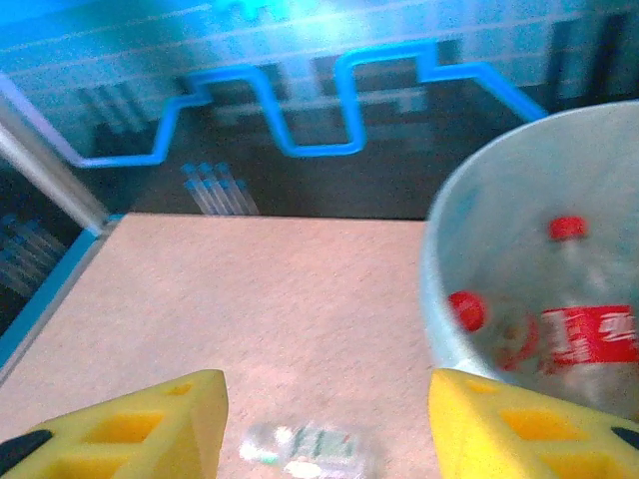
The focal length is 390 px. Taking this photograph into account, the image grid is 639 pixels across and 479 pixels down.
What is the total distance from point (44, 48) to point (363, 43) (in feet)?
1.58

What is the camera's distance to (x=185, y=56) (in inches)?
20.61

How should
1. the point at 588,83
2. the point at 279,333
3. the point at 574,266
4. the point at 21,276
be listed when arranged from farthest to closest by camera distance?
the point at 21,276, the point at 279,333, the point at 588,83, the point at 574,266

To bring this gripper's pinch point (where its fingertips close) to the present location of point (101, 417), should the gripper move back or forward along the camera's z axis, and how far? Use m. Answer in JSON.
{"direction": "back", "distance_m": 0.025}

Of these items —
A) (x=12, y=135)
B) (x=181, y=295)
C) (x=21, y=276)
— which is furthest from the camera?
(x=21, y=276)

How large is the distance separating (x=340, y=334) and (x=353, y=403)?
3.86 inches

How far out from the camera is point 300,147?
59.8 cm

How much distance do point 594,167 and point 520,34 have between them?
174 millimetres

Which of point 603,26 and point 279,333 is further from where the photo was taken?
point 279,333

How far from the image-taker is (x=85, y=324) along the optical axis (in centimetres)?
70.2

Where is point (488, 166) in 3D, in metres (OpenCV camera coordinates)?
(0.127, -0.059, 0.295)

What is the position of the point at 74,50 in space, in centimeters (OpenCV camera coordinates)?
(-36.0, -28.3, 56.5)

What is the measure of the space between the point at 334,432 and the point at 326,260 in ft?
0.95

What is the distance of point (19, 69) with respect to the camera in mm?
623

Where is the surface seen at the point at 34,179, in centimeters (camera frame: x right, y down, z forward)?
(-58.4, -13.1, 78.8)

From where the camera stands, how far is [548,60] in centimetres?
41.0

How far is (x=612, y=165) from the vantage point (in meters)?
0.31

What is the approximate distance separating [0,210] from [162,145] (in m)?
0.36

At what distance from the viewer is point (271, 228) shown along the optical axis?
73.1 centimetres

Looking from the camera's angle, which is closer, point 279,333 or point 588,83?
point 588,83

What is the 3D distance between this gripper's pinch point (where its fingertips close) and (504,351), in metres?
0.29

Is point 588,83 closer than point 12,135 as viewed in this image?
Yes

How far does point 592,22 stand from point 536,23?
4.9 centimetres

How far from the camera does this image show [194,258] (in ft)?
2.41

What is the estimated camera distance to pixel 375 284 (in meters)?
0.59

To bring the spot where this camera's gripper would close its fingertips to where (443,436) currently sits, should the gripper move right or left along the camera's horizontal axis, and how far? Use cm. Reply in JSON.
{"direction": "right", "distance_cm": 2.5}

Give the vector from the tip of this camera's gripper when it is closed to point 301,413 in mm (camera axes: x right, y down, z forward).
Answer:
(-27, 185, 411)
